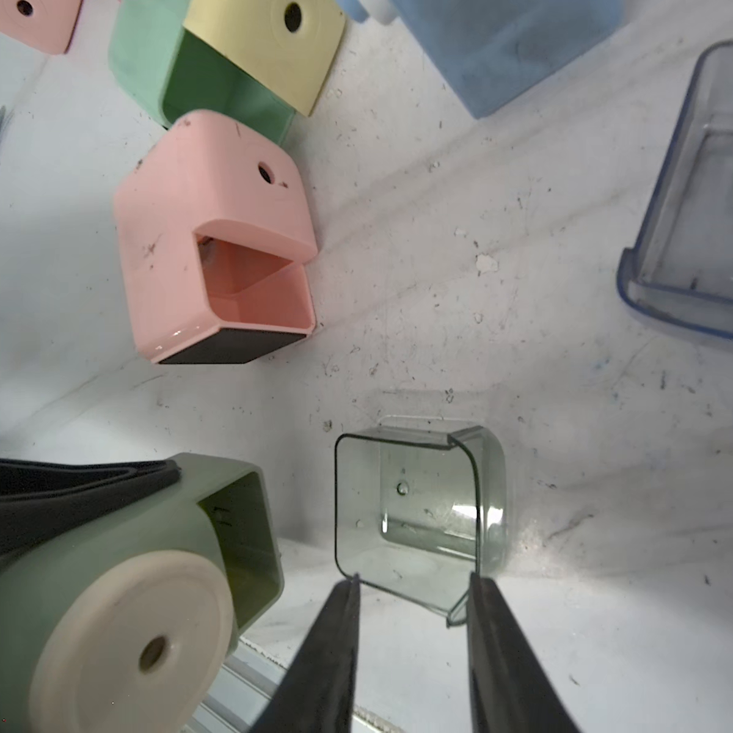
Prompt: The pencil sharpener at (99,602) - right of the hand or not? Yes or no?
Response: No.

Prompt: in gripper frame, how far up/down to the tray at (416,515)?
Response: 3.7cm down.

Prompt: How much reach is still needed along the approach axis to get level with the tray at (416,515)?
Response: 6.1cm.

